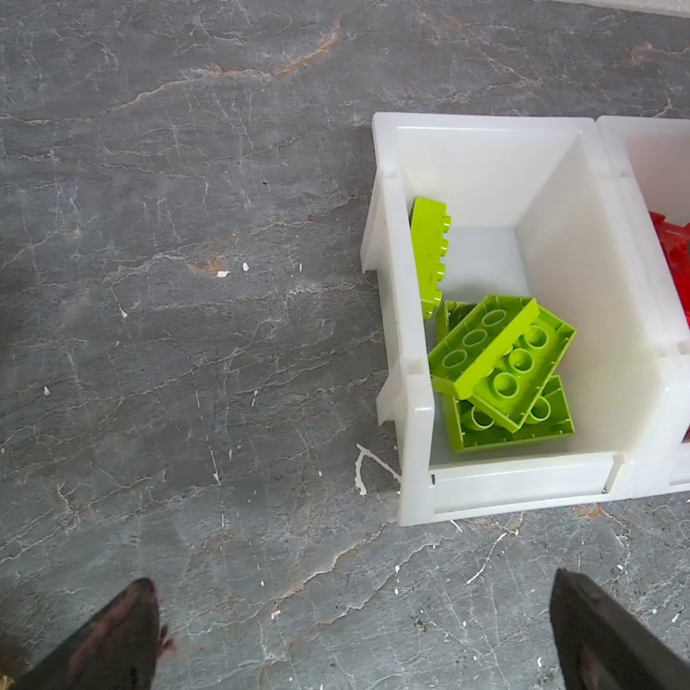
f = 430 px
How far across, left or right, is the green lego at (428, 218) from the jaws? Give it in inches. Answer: 1.5in to the right
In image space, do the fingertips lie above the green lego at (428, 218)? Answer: no
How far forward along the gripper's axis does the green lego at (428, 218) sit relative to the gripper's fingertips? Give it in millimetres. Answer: 193mm
